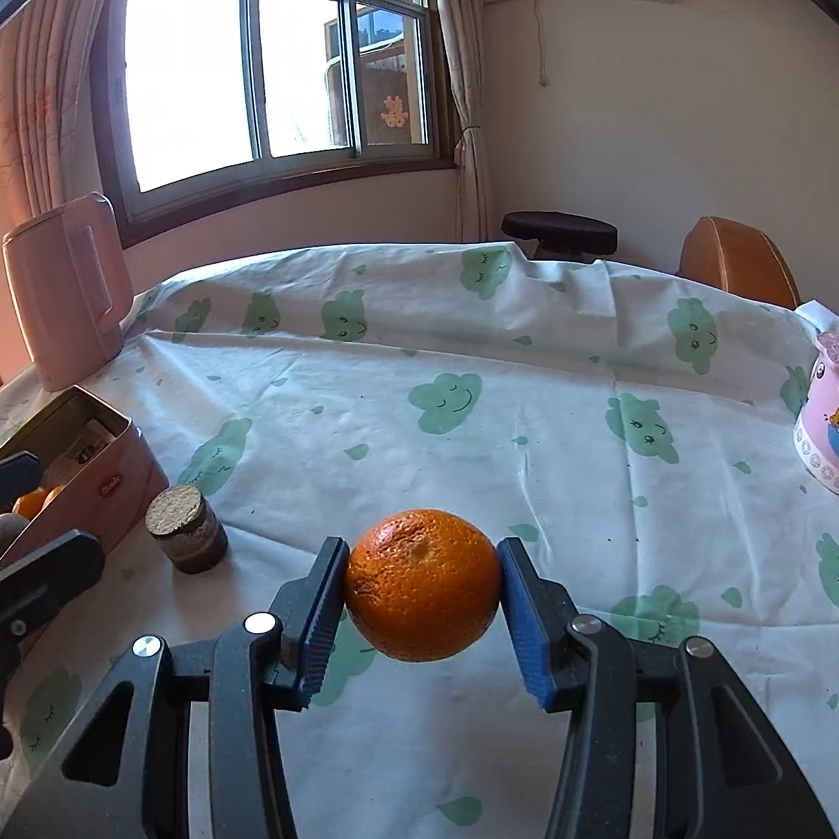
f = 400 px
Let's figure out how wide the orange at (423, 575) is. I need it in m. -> 0.042 meters
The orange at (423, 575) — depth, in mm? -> 96 millimeters
